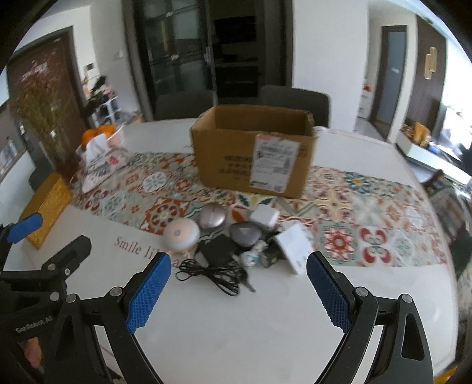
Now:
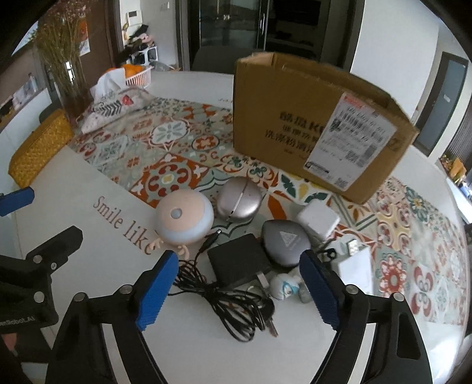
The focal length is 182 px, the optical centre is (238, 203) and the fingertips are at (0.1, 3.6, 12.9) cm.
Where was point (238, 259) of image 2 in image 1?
[218, 248]
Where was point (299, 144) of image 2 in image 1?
[242, 172]
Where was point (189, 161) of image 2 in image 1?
[175, 200]
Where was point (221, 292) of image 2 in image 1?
[213, 269]
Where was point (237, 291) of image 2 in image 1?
[222, 267]
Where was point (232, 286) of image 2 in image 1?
[219, 264]
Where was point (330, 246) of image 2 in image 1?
[276, 230]
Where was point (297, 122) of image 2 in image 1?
[236, 159]
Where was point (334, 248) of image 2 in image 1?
[278, 231]
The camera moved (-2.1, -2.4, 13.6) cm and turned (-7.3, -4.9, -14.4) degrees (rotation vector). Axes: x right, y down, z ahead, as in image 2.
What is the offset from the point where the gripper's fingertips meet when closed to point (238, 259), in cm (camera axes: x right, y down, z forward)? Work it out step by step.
Match in image 1: (218, 248)
Lens distortion: small
Corrected for the turn = (218, 248) rotated by (7.3, 4.9, 14.4) degrees = (226, 220)
Disparity in y = 220 − 259 = -39 px
Pixels from centre = 220 − 203 = 17 px
Depth = (focal length × move down − pixels from centre × move ahead) / disparity = (182 × (-2.4) − 17 × 13.6) / (-39) = (-436.8 − 231.2) / (-39) = -668 / (-39) = 17.1 cm
Right of the camera = (x − centre x) × depth / focal length = (238 − 238) × 17.1 / 182 = 0.0 cm
Down from the camera = (y − centre y) × depth / focal length = (259 − 203) × 17.1 / 182 = 5.3 cm
Offset = (right, down, depth) − fingertips = (0.0, 5.3, 17.1) − (0.1, 3.6, 12.9) = (-0.1, 1.7, 4.2) cm
Between the fingers? no
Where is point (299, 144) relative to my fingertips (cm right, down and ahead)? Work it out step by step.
Match in image 1: (242, 172)
Lens distortion: too large to triangulate
Depth by eye ≈ 22.8 cm
Right of the camera ≈ 8.3 cm
Down from the camera ≈ -8.0 cm
Offset = (right, down, depth) − fingertips = (8.3, -8.0, 22.8) − (0.1, 3.6, 12.9) = (8.2, -11.6, 9.9) cm
Between the fingers? no
